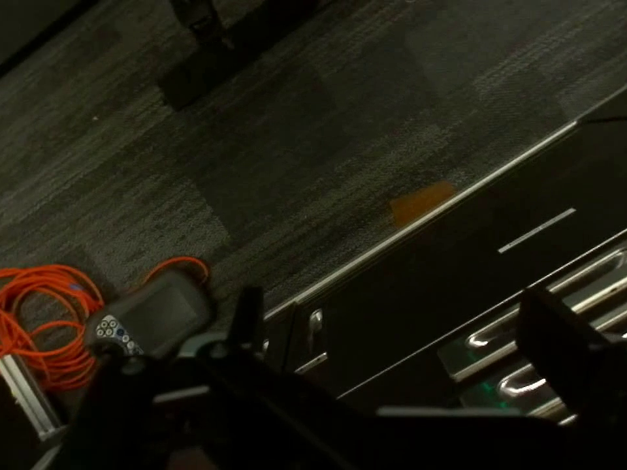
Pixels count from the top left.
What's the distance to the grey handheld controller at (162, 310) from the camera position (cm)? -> 105.4cm
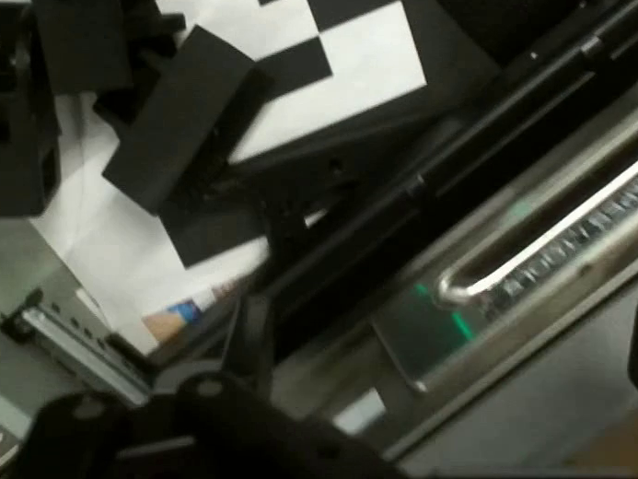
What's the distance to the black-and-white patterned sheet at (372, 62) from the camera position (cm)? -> 32.3cm
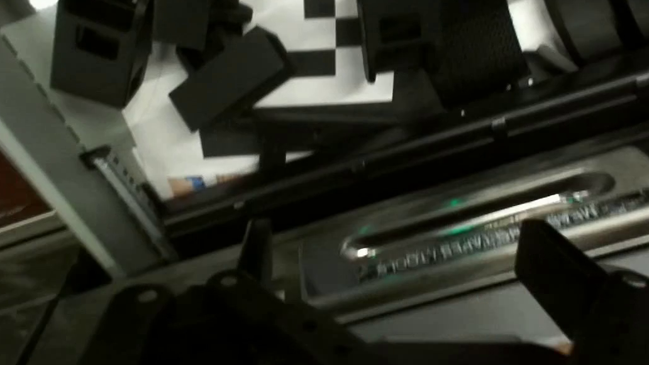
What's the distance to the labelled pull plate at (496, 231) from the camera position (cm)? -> 25.1cm
